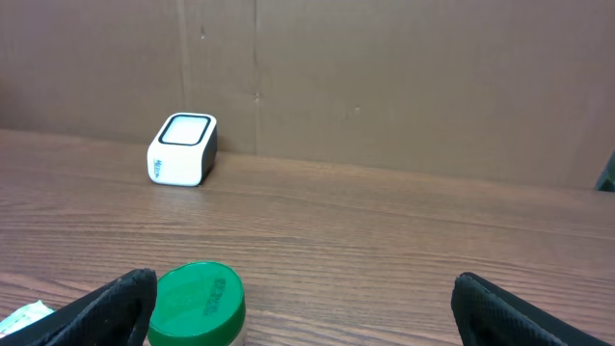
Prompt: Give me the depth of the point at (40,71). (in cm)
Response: 63.9 cm

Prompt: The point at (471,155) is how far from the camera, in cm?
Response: 59.5 cm

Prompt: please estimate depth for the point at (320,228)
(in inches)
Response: 17.0 in

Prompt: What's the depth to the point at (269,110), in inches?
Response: 24.0 in

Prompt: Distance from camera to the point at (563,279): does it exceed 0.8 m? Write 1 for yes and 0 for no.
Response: 0

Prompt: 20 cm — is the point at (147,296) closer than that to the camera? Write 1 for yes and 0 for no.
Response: 1

